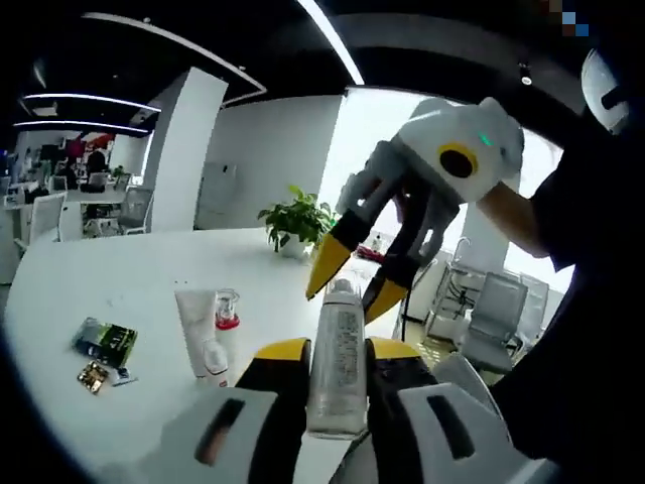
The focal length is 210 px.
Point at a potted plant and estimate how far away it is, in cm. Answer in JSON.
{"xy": [296, 226], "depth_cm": 103.2}
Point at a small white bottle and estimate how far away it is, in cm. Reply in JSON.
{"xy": [337, 405], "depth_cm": 6.9}
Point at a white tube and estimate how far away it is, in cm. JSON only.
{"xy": [196, 305], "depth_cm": 22.4}
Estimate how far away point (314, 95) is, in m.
2.547
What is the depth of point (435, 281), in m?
2.148
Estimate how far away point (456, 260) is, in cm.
199.7
